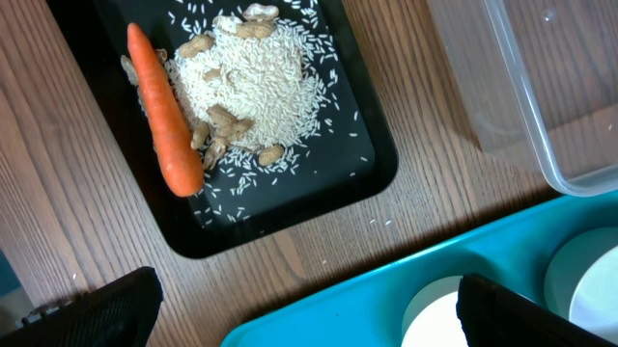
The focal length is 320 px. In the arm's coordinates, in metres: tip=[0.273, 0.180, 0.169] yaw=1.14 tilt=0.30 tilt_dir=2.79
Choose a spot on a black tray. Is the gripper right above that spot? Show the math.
Black tray: at (310, 193)
Spot straight below the gripper: (314, 183)
Offset right in the picture ≈ -0.003 m
Offset up in the picture ≈ -0.009 m
Picture right, in the arm's axes = (cos(yaw), sin(yaw)) = (cos(1.14), sin(1.14)) = (0.418, 0.909)
Picture up, in the arm's axes = (-sin(yaw), cos(yaw)) = (-0.909, 0.418)
Move = offset right · picture right + offset up · picture up = -0.003 · (0.418, 0.909) + (-0.009) · (-0.909, 0.418) = (0.007, -0.006) m
New position = tip + move = (0.273, 0.180) + (0.007, -0.006) = (0.280, 0.174) m
Length of the move = √(0.007² + (-0.006)²) = 0.009 m
Lined up (within 0.02 m)? 0.009 < 0.02, so yes
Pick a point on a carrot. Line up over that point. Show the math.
Carrot: at (179, 158)
Spot straight below the gripper: (314, 183)
Offset right in the picture ≈ -0.104 m
Offset up in the picture ≈ 0.022 m
Picture right, in the arm's axes = (cos(yaw), sin(yaw)) = (cos(1.14), sin(1.14)) = (0.418, 0.909)
Picture up, in the arm's axes = (-sin(yaw), cos(yaw)) = (-0.909, 0.418)
Move = offset right · picture right + offset up · picture up = -0.104 · (0.418, 0.909) + 0.022 · (-0.909, 0.418) = (-0.063, -0.085) m
New position = tip + move = (0.273, 0.180) + (-0.063, -0.085) = (0.210, 0.095) m
Length of the move = √((-0.063)² + (-0.085)²) = 0.106 m
Lined up before moving (within 0.02 m)? 0.106 ≥ 0.02, so no
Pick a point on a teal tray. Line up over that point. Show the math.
Teal tray: at (349, 316)
Spot straight below the gripper: (314, 183)
Offset right in the picture ≈ 0.034 m
Offset up in the picture ≈ -0.123 m
Picture right, in the arm's axes = (cos(yaw), sin(yaw)) = (cos(1.14), sin(1.14)) = (0.418, 0.909)
Picture up, in the arm's axes = (-sin(yaw), cos(yaw)) = (-0.909, 0.418)
Move = offset right · picture right + offset up · picture up = 0.034 · (0.418, 0.909) + (-0.123) · (-0.909, 0.418) = (0.126, -0.021) m
New position = tip + move = (0.273, 0.180) + (0.126, -0.021) = (0.399, 0.159) m
Length of the move = √(0.126² + (-0.021)²) = 0.128 m
Lined up before moving (within 0.02 m)? 0.128 ≥ 0.02, so no
